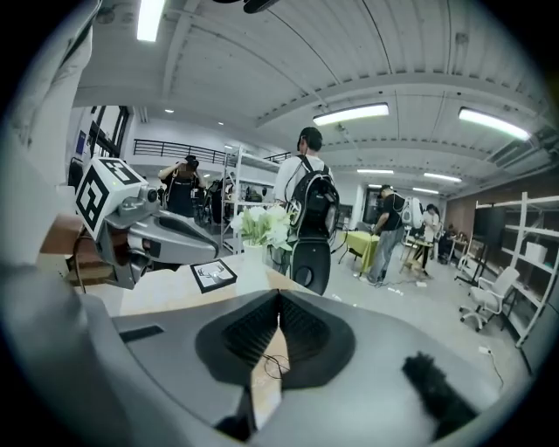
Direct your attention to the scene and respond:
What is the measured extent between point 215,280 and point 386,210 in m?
2.015

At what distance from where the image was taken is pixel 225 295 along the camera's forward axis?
1.276 feet

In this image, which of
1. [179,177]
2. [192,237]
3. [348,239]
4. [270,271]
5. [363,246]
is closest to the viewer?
[192,237]

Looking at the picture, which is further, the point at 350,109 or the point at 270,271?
the point at 350,109

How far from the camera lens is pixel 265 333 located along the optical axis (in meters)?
0.079

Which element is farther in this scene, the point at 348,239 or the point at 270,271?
the point at 348,239

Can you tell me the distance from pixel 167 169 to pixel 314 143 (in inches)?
58.37

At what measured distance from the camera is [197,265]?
509 millimetres

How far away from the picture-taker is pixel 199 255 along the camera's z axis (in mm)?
131

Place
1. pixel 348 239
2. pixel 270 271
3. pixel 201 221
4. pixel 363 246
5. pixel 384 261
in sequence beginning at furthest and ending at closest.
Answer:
pixel 201 221
pixel 348 239
pixel 363 246
pixel 384 261
pixel 270 271

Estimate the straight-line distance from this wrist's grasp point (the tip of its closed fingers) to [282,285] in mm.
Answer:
423

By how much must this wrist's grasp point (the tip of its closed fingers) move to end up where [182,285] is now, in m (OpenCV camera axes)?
(-0.354, 0.168, 0.269)

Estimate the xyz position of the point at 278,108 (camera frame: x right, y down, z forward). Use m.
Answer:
(-0.092, -2.186, 2.000)

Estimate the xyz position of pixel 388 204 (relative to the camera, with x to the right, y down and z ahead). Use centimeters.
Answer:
(142.5, -26.7, 149.0)

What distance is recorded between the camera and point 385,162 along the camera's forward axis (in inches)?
134.77

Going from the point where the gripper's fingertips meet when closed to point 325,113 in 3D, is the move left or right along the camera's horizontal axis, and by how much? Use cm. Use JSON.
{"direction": "right", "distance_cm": 66.2}

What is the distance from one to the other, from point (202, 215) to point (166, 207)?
102.19 inches

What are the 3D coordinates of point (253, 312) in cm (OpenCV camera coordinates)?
(-1.8, 5.4, 7.0)

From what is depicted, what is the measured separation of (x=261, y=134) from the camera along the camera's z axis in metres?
2.755

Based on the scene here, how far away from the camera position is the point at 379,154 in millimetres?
2997

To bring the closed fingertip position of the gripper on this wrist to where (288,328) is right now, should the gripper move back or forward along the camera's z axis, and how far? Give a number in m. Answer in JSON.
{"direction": "back", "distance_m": 0.023}

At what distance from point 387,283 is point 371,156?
11.692ft

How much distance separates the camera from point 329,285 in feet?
5.844

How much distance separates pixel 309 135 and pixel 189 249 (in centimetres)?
104.0

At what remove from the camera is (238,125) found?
2.285 metres

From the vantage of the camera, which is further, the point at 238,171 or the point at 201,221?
the point at 201,221

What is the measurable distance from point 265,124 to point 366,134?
7.471 ft
